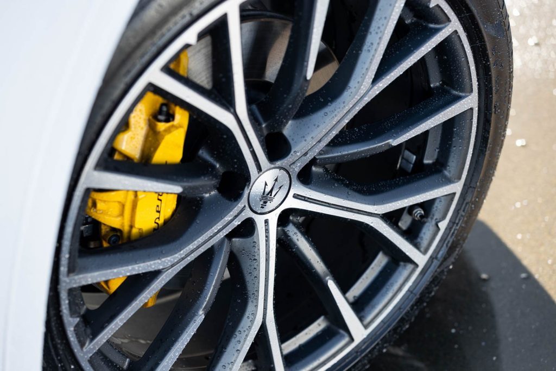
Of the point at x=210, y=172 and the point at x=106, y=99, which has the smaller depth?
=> the point at x=106, y=99
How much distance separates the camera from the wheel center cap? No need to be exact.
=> approx. 116 cm
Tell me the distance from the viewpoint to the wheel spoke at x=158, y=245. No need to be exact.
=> approx. 111 cm
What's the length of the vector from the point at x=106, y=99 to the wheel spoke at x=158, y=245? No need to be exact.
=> approx. 21 cm
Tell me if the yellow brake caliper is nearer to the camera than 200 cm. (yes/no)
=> yes
